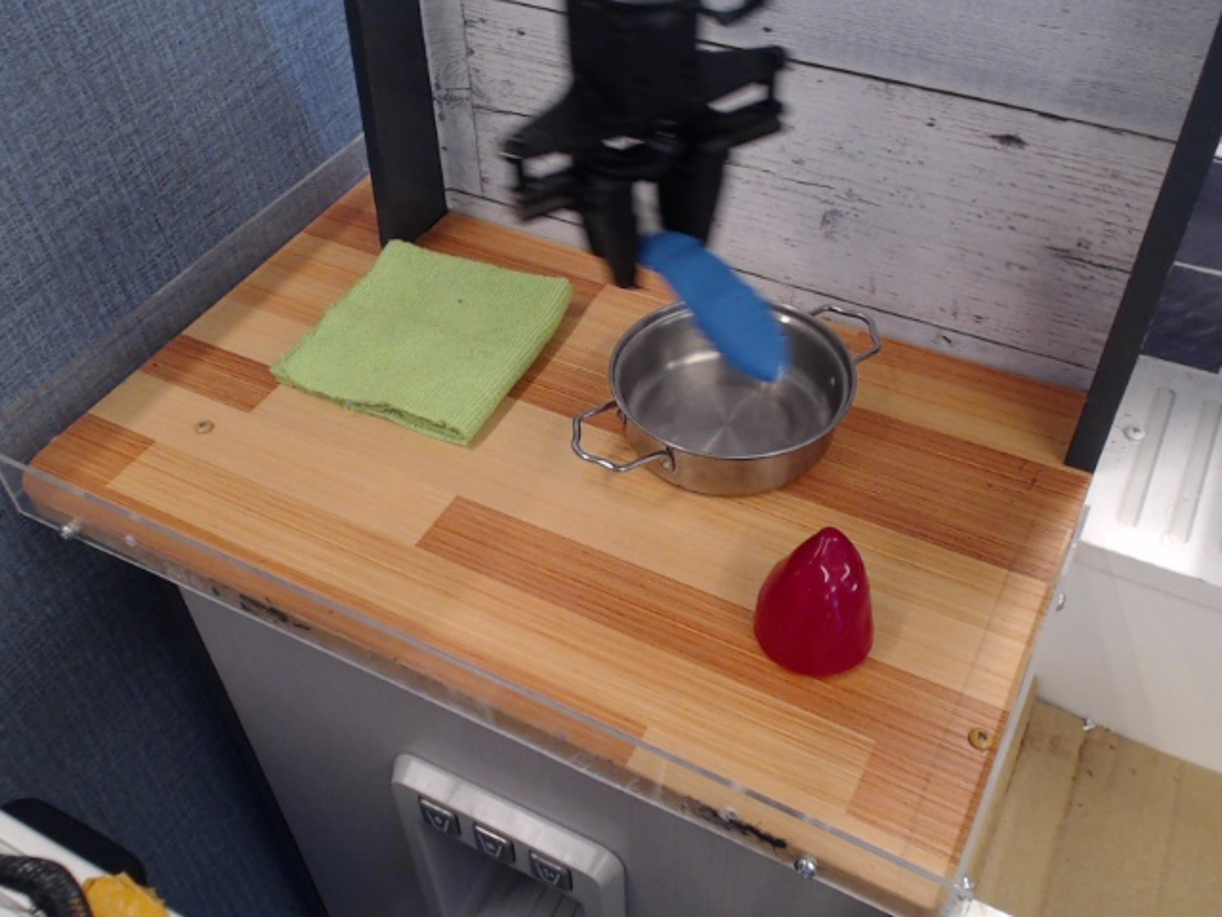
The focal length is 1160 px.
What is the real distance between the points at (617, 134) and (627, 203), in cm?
2.5
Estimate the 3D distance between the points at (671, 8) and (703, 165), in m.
0.07
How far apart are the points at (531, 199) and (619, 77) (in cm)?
4.9
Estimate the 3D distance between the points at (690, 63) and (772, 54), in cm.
4.4
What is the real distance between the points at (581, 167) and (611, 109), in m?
0.02
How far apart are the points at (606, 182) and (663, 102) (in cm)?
3.1
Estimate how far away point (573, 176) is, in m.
0.39
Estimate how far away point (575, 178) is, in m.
0.39
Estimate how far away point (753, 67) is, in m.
0.39
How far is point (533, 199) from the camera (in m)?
0.38
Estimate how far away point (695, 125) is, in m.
0.39
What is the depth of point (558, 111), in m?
0.38
